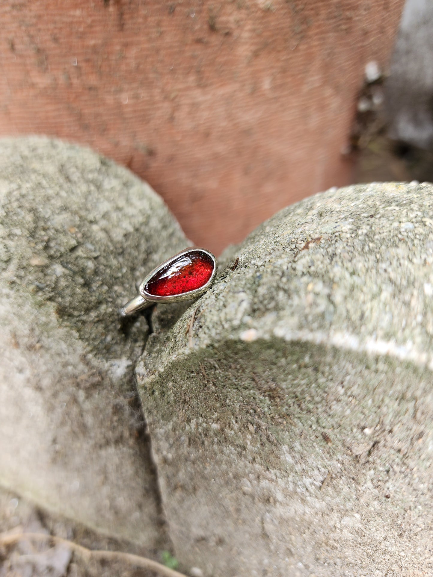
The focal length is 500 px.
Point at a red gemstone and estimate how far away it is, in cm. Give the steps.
Pixel: (181, 275)
Opposite edges: (146, 292), (212, 260)
Span in the image = sqrt((212 - 146)^2 + (292 - 260)^2) = 73 px
True span ≈ 1.5 cm
Depth = focal length * true span / span in the image = 500 * 1.5 / 73 = 10.3 cm
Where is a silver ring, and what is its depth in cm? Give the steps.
Pixel: (175, 280)
Opposite edges: (119, 312), (214, 258)
Span in the image = sqrt((214 - 119)^2 + (312 - 258)^2) = 109 px
True span ≈ 2.2 cm
Depth = focal length * true span / span in the image = 500 * 2.2 / 109 = 10.1 cm
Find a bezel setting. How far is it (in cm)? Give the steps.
Pixel: (182, 295)
Opposite edges: (142, 296), (216, 262)
Span in the image = sqrt((216 - 142)^2 + (296 - 262)^2) = 81 px
True span ≈ 1.6 cm
Depth = focal length * true span / span in the image = 500 * 1.6 / 81 = 9.9 cm
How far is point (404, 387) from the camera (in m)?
0.083
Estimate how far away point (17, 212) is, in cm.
10.2
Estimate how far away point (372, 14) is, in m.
0.138
